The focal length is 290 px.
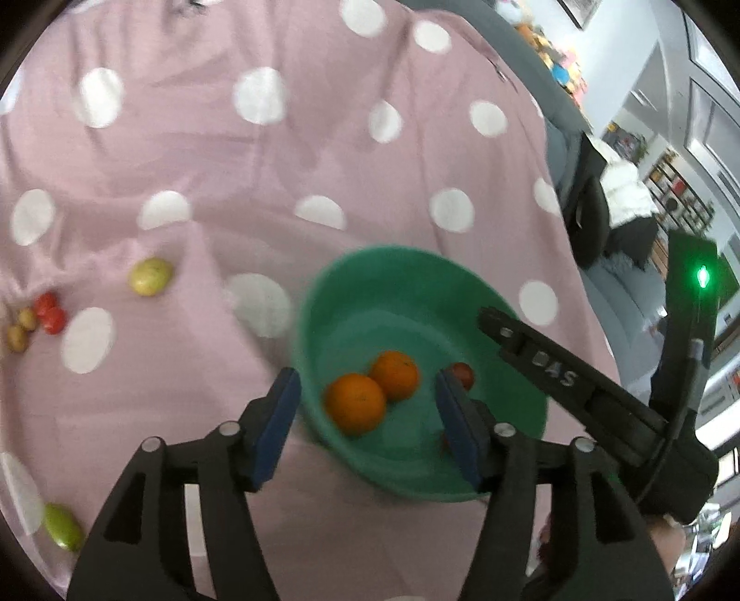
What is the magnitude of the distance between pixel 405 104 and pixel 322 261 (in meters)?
0.296

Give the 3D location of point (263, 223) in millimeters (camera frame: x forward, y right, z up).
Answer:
(315, -128, 96)

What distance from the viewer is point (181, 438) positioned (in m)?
0.157

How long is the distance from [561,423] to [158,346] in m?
0.491

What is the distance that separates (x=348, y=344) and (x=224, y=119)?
28.3 cm

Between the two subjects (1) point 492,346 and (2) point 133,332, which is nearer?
(2) point 133,332

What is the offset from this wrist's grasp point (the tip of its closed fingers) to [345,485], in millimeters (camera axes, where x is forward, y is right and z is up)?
(18, -15, -77)

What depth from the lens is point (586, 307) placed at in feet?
1.158

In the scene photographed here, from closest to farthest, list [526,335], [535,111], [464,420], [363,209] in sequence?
[464,420], [526,335], [363,209], [535,111]

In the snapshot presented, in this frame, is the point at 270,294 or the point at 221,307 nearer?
the point at 221,307

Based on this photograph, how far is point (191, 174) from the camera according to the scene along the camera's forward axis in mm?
263

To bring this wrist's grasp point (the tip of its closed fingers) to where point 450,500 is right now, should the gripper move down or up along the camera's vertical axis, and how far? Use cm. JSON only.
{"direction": "down", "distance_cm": 7.1}

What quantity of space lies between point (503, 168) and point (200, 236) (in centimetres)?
44.3

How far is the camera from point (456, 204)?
39.9cm

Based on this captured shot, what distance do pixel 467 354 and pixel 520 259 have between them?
0.682 ft

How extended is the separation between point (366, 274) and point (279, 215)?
16.3cm

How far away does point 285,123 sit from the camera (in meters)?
0.286

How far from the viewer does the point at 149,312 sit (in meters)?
0.206

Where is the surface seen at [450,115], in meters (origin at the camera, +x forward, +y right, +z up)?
(0.371, 0.128, 0.301)

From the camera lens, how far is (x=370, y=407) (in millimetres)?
189

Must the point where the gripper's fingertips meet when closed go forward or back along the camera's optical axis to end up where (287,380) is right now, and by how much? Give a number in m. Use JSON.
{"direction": "back", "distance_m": 0.031}

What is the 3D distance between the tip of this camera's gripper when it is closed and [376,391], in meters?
0.073

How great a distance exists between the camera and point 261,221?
1.036ft

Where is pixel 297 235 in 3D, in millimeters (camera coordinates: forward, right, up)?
(316, -85, 79)

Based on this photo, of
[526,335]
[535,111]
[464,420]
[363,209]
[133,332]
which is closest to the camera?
[464,420]

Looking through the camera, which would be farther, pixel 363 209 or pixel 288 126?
pixel 363 209

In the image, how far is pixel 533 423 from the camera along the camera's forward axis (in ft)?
0.615
